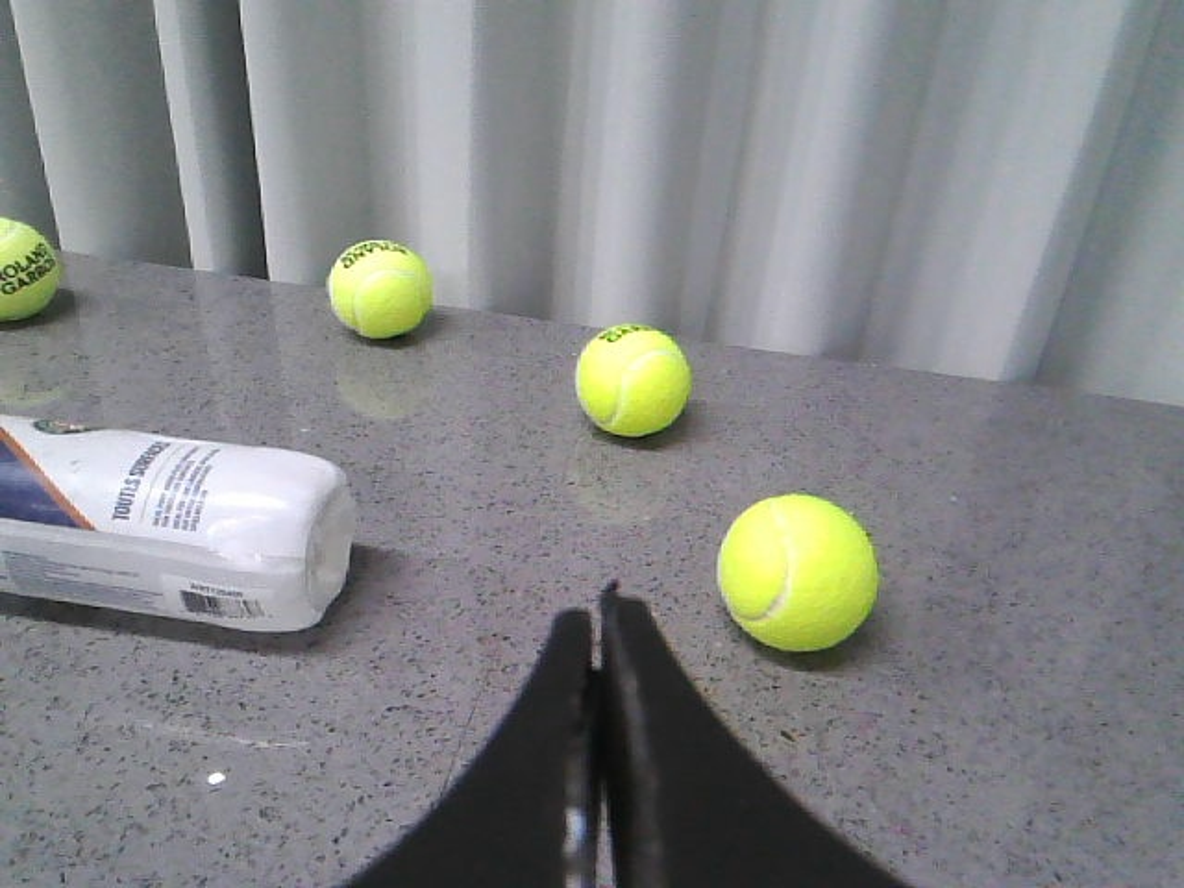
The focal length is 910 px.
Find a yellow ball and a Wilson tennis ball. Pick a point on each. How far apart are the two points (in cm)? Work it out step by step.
Yellow ball: pixel (800, 574), depth ~ 36.8 cm
Wilson tennis ball: pixel (380, 285), depth ~ 59.9 cm
Difference across the image ~ 26.8 cm
Depth difference = 59.9 - 36.8 = 23.1 cm
Total distance = sqrt(difference across the image**2 + depth difference**2) = sqrt(26.8**2 + 23.1**2) = 35.4 cm
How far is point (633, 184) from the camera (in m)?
0.631
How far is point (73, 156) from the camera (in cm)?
70.6
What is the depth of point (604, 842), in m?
0.092
